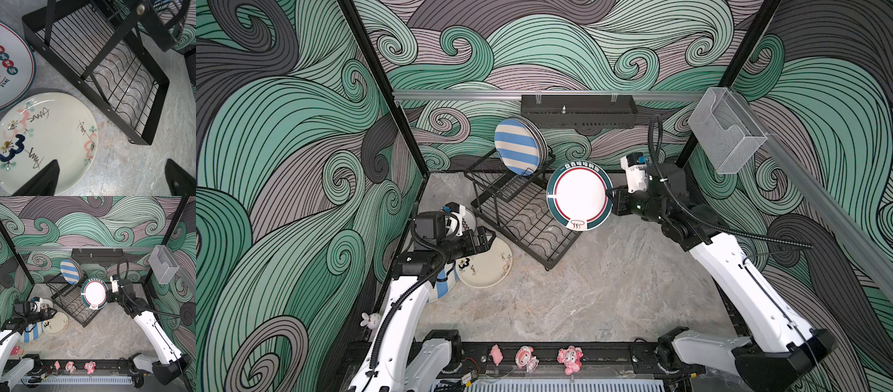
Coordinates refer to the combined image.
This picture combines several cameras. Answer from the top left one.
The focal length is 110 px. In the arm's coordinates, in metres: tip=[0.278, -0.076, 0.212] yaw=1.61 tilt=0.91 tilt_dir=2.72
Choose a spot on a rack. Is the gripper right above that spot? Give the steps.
Rack: pixel (93, 96)
Going straight down, the gripper lands at: (68, 149)
Error right in the picture ≈ 0.035 m
Error up in the picture ≈ 0.114 m
Picture right, in the arm's axes = (cos(yaw), sin(yaw)) = (cos(1.61), sin(1.61)) = (-0.039, 0.999)
Picture up, in the arm's axes = (-sin(yaw), cos(yaw)) = (-0.999, -0.039)
Move = error right × picture right + error up × picture up = 0.035 × (-0.039, 0.999) + 0.114 × (-0.999, -0.039) = (-0.115, 0.031) m
Goal = tip + move = (0.278, -0.076) + (-0.115, 0.031) = (0.163, -0.045) m
Length of the move = √((-0.115)² + 0.031²) = 0.119 m
Lined up (within 0.02 m)? 0.119 ≥ 0.02, so no
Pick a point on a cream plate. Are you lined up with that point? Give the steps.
Cream plate: pixel (52, 129)
Going straight down, the gripper lands at: (68, 149)
Error right in the picture ≈ -0.039 m
Error up in the picture ≈ 0.041 m
Picture right, in the arm's axes = (cos(yaw), sin(yaw)) = (cos(1.61), sin(1.61)) = (-0.039, 0.999)
Picture up, in the arm's axes = (-sin(yaw), cos(yaw)) = (-0.999, -0.039)
Move = error right × picture right + error up × picture up = -0.039 × (-0.039, 0.999) + 0.041 × (-0.999, -0.039) = (-0.039, -0.041) m
Goal = tip + move = (0.278, -0.076) + (-0.039, -0.041) = (0.239, -0.117) m
Length of the move = √((-0.039)² + (-0.041)²) = 0.057 m
Lined up (within 0.02 m)? 0.057 ≥ 0.02, so no
